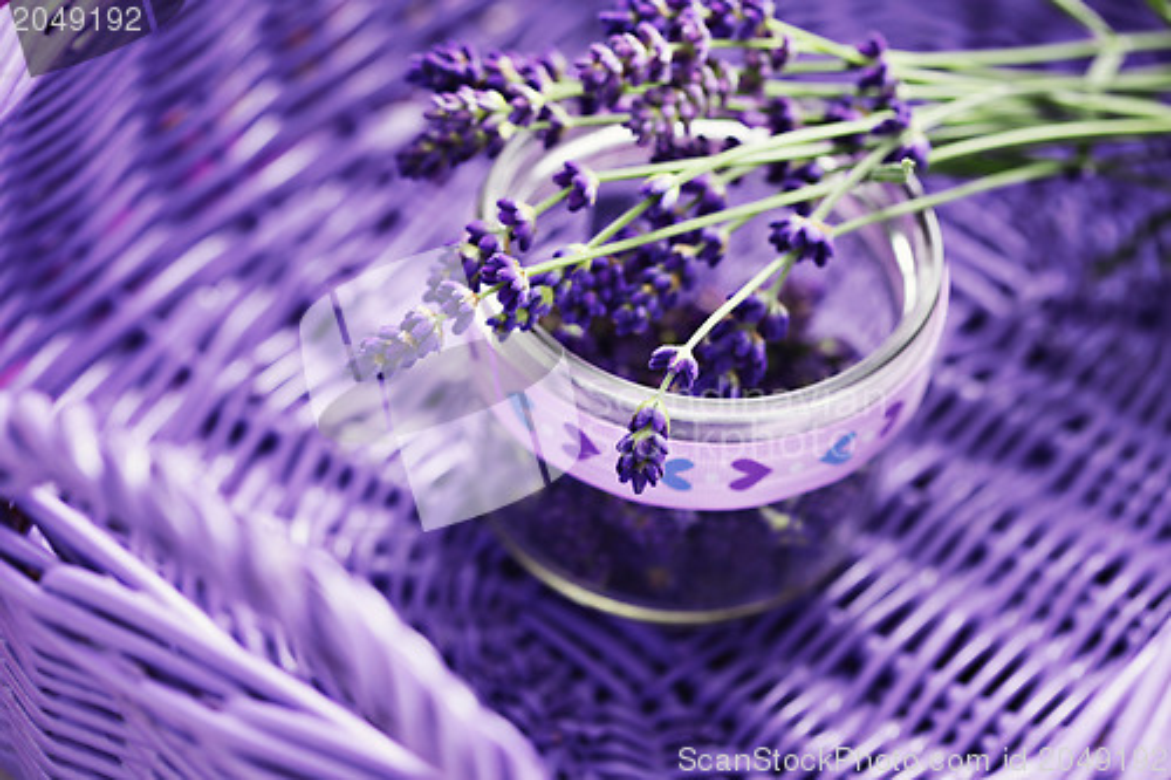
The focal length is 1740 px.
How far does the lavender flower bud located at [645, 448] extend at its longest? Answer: 16 millimeters
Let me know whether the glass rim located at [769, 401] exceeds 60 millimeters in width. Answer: yes
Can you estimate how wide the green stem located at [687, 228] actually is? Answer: 2 millimeters
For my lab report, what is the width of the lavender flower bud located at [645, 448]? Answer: 8 millimeters
